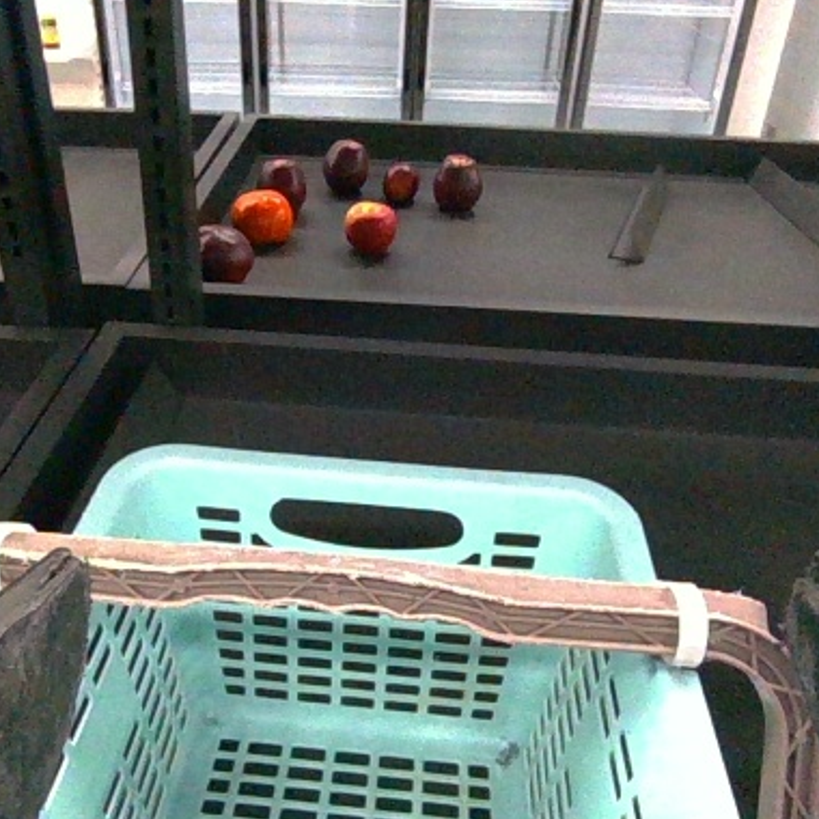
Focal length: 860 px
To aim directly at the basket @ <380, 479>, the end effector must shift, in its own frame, down.
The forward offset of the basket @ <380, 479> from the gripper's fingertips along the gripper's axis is 30.9 cm.
